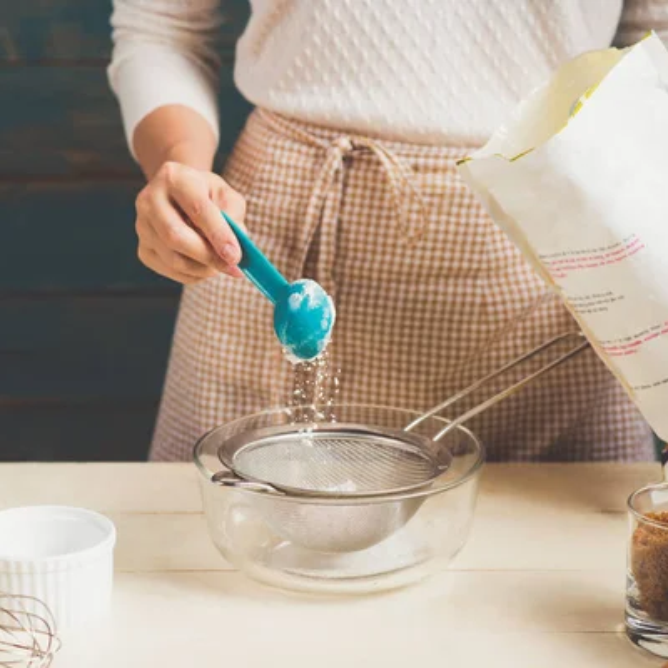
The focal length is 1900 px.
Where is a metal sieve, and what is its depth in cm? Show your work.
Position in the image: (354, 466)
Endpoints: (254, 506), (588, 346)
Apparent span = sqrt((588 - 254)^2 + (506 - 346)^2) = 370 px
Actual span ≈ 25.5 cm
Depth = focal length * actual span / apparent span = 1900 * 25.5 / 370 = 130.9 cm
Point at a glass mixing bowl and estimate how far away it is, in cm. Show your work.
Position in the image: (341, 521)
Endpoints: (204, 515), (475, 505)
Apparent span = sqrt((475 - 204)^2 + (515 - 505)^2) = 271 px
Actual span ≈ 18.1 cm
Depth = focal length * actual span / apparent span = 1900 * 18.1 / 271 = 126.9 cm
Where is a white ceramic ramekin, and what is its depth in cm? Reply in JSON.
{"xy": [45, 560], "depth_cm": 121.2}
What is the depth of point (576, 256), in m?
1.27
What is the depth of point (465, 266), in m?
1.57
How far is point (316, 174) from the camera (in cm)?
158.1
